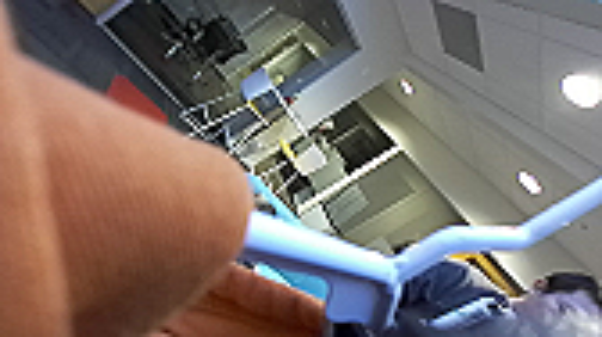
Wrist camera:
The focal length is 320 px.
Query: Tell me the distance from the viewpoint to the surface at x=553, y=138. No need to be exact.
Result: about 2.4 metres
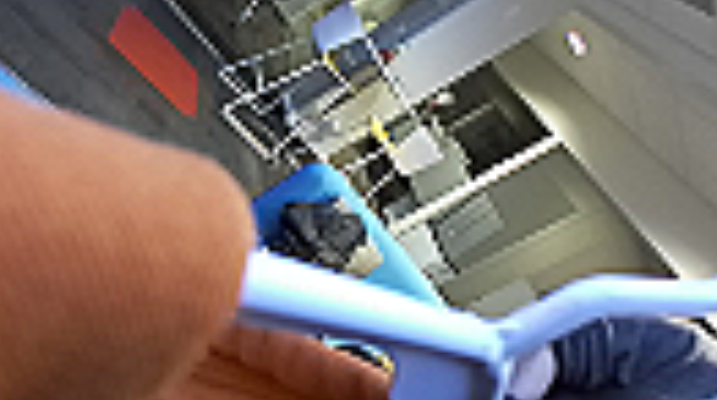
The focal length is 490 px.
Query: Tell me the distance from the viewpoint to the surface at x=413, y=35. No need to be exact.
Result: about 3.6 metres
